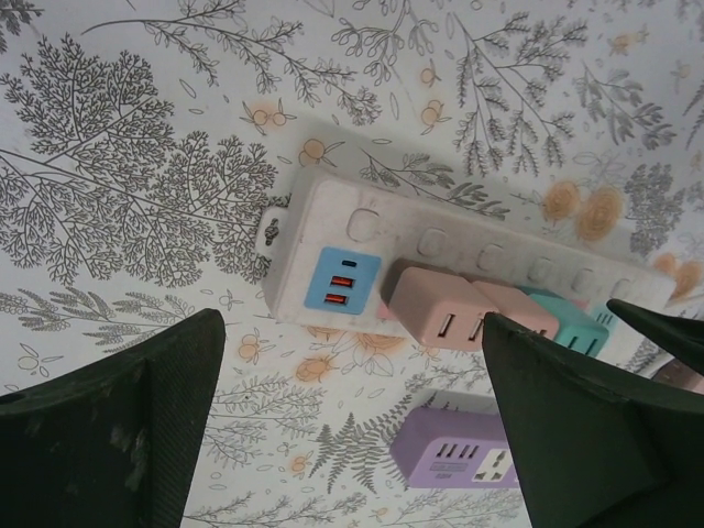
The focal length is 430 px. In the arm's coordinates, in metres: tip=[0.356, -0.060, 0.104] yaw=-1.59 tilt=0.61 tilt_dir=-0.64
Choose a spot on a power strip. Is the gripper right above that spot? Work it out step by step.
Power strip: pixel (341, 213)
Where the gripper would land: (300, 257)
Offset right in the picture ≈ 0.021 m
Offset up in the picture ≈ 0.019 m
Picture right, in the arm's axes = (cos(yaw), sin(yaw)) = (cos(-1.59), sin(-1.59)) = (-0.019, -1.000)
Picture up, in the arm's axes = (-sin(yaw), cos(yaw)) = (1.000, -0.019)
Move = offset right * picture right + offset up * picture up = 0.021 * (-0.019, -1.000) + 0.019 * (1.000, -0.019) = (0.019, -0.021) m
Target = tip + move = (0.356, -0.060) + (0.019, -0.021) = (0.375, -0.081) m
Length of the move = sqrt(0.019^2 + (-0.021)^2) = 0.028 m
Lined up (within 0.02 m)? 0.028 >= 0.02, so no
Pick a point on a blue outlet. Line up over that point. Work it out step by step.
Blue outlet: pixel (343, 279)
Where the gripper would land: (300, 257)
Offset right in the picture ≈ 0.021 m
Offset up in the picture ≈ -0.016 m
Picture right, in the arm's axes = (cos(yaw), sin(yaw)) = (cos(-1.59), sin(-1.59)) = (-0.019, -1.000)
Picture up, in the arm's axes = (-sin(yaw), cos(yaw)) = (1.000, -0.019)
Move = offset right * picture right + offset up * picture up = 0.021 * (-0.019, -1.000) + (-0.016) * (1.000, -0.019) = (-0.016, -0.021) m
Target = tip + move = (0.356, -0.060) + (-0.016, -0.021) = (0.340, -0.081) m
Length of the move = sqrt((-0.016)^2 + (-0.021)^2) = 0.026 m
Lined up to begin with (within 0.02 m)? 0.026 >= 0.02, so no
